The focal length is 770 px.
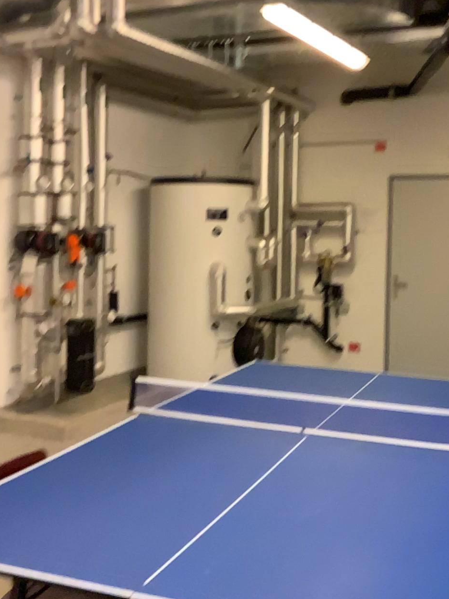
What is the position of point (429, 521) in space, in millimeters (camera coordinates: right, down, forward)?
(568, 613, 2162)

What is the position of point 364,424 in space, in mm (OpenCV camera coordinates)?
(532, 473, 2947)

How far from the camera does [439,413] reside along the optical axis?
2849mm

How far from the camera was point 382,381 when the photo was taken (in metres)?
3.05

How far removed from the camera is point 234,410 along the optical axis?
3.13 meters

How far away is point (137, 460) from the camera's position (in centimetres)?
272

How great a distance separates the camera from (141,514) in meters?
2.26

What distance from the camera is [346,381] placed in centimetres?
311

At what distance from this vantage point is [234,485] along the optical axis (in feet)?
8.15

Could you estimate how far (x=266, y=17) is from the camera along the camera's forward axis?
14.2 feet

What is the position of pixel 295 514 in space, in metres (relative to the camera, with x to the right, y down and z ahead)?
(0.21, 0.61, 2.25)

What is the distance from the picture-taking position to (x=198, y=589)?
1.78 metres
